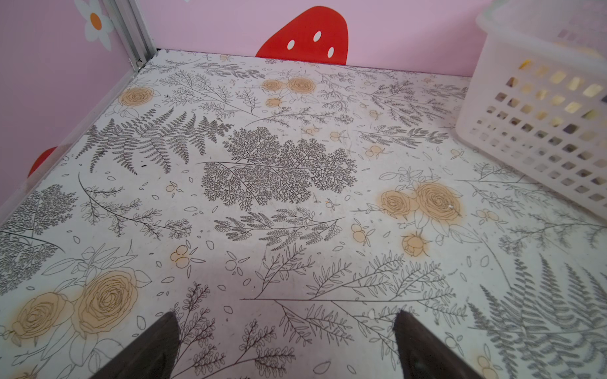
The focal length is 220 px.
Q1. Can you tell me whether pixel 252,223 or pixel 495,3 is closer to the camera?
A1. pixel 252,223

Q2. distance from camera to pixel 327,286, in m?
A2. 0.164

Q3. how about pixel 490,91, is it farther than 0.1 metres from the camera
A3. yes

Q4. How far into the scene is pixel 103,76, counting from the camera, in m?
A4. 0.318

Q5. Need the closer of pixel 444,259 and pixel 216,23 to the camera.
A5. pixel 444,259

